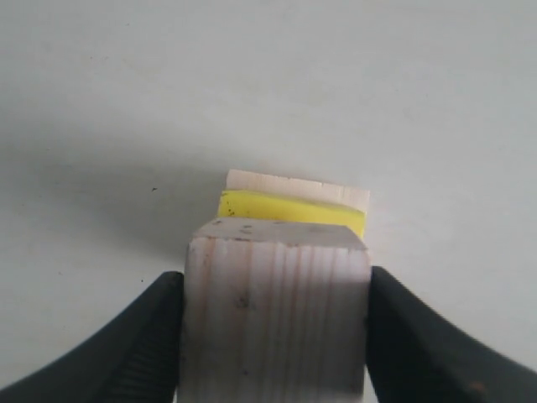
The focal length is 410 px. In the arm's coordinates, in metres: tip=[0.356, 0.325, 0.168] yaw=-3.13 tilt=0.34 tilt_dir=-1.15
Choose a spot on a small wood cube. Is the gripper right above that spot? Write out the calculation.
Small wood cube: pixel (277, 289)
Spot straight below the gripper: (272, 302)
Gap right in the picture: about 0.002 m
Gap up in the picture: about 0.007 m
Picture right, in the arm's axes = (cos(yaw), sin(yaw)) = (cos(-3.13), sin(-3.13)) = (-1.000, -0.012)
Picture up, in the arm's axes = (-sin(yaw), cos(yaw)) = (0.012, -1.000)
Move = gap right * picture right + gap up * picture up = 0.002 * (-1.000, -0.012) + 0.007 * (0.012, -1.000) = (-0.002, -0.007) m
Target = tip + move = (0.356, 0.325) + (-0.002, -0.007) = (0.354, 0.318) m
Length of the move = sqrt((-0.002)^2 + (-0.007)^2) = 0.007 m
Lined up (within 0.02 m)? 0.007 < 0.02, so yes
